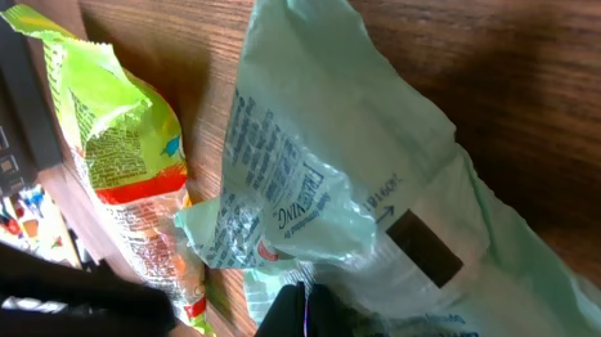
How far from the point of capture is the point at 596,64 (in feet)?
0.201

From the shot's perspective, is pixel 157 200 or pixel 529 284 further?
pixel 157 200

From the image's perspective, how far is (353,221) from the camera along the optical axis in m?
0.069

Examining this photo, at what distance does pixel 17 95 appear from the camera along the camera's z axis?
425 mm

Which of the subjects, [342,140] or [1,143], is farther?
[1,143]

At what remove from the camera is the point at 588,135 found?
0.216 ft

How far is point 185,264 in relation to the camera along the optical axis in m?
0.216

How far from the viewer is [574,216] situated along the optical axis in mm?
72

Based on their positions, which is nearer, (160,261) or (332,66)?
(332,66)

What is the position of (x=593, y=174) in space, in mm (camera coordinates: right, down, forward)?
(48, 1, 67)

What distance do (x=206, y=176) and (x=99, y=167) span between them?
0.154ft

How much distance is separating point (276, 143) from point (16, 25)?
195 mm

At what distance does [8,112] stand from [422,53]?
472 mm

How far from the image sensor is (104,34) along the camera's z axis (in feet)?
0.728

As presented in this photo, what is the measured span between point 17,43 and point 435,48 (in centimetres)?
46.1

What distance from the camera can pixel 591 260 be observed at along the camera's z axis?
0.240ft

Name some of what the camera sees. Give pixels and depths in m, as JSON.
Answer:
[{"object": "dark rectangle", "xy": [425, 247], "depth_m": 0.067}]

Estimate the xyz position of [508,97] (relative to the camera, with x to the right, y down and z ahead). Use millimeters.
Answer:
(37, -13, 73)
